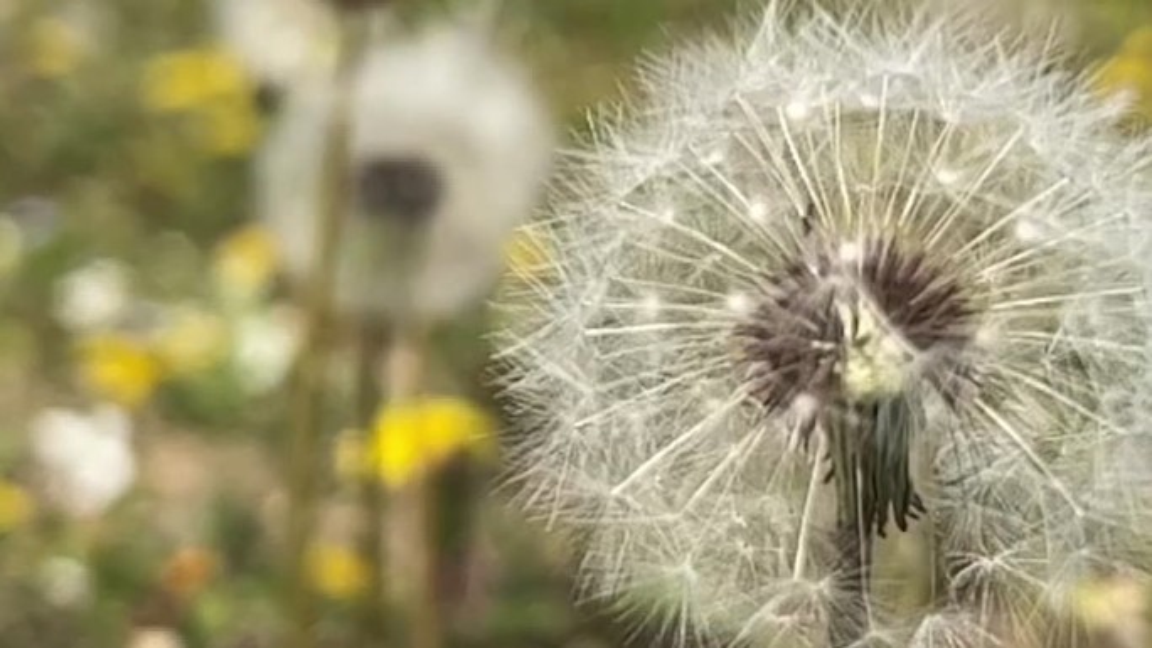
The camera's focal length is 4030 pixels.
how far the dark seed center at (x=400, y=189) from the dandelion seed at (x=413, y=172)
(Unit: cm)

0.3cm

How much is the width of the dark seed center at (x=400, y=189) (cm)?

1.2cm

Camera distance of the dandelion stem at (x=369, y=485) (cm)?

52.8cm

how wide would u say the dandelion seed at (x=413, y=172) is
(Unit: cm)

4.3cm

